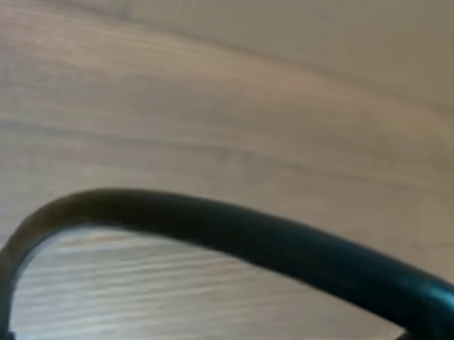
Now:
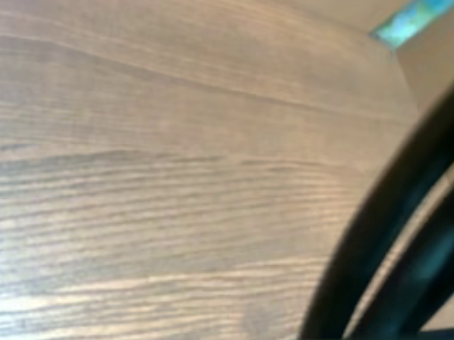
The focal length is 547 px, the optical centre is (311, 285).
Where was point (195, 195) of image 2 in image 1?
hidden
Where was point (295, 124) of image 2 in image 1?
[431, 208]
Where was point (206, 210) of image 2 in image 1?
hidden
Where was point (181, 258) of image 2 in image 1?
[330, 326]
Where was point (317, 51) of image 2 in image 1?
[451, 141]
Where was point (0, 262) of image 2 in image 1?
[188, 322]
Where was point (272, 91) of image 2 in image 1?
[410, 179]
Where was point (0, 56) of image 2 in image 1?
[194, 160]
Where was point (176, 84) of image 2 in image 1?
[328, 176]
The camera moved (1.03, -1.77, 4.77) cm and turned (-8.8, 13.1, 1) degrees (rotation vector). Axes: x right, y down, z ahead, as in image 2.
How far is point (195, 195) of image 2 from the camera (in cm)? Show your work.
Same point in image 1: hidden, so can't triangulate
Estimated depth ≈ 52.2 cm
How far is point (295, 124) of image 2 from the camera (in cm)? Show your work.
Same point in image 1: (431, 208)
Lens distortion: small
Without the rotation = (431, 208) rotated by (8.8, -13.1, -1) degrees = (304, 121)
Disparity in x = 304 - 295 = 9 px, too small to triangulate
Estimated depth ≈ 67.5 cm
